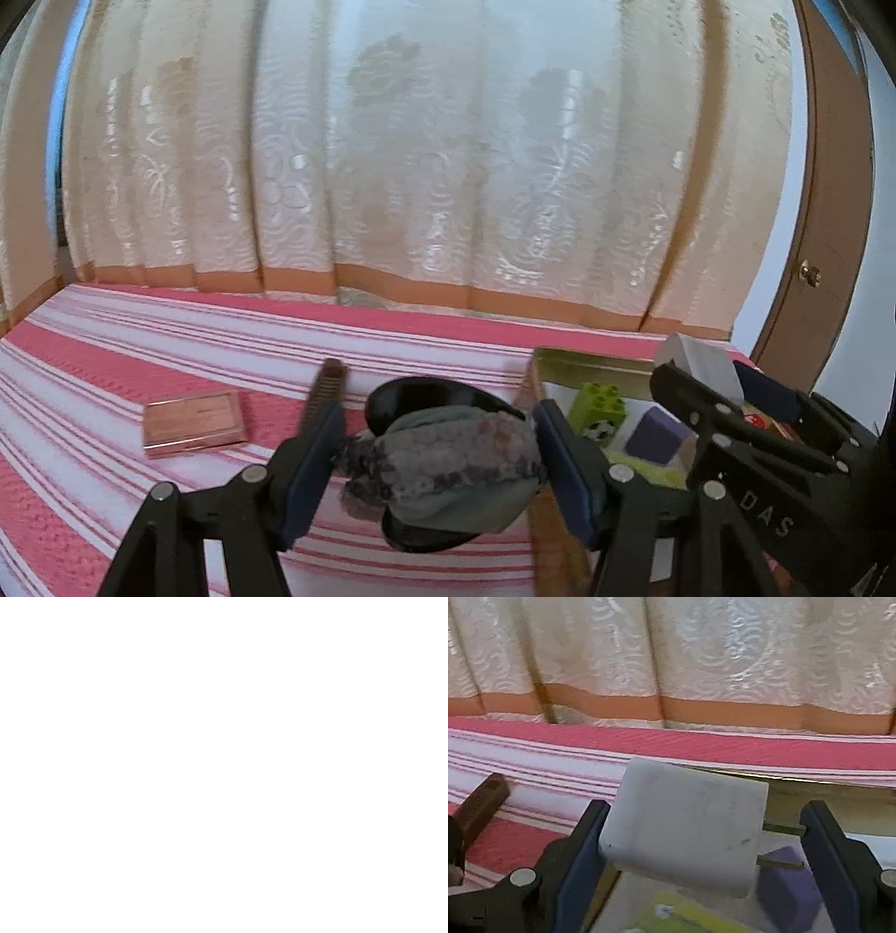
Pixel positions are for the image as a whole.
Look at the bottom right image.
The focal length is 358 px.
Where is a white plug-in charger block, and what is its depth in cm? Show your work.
Location: (686, 839)
Endpoints: (609, 812), (759, 842)
Size in the image = sqrt((759 - 609)**2 + (842 - 812)**2) = 153 px
Physical size ~ 4.5 cm
Distance from the camera = focal length * physical size / size in the image = 358 * 4.5 / 153 = 10.5 cm
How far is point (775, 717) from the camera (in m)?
0.390
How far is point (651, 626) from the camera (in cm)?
36.0
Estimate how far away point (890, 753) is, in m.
0.352
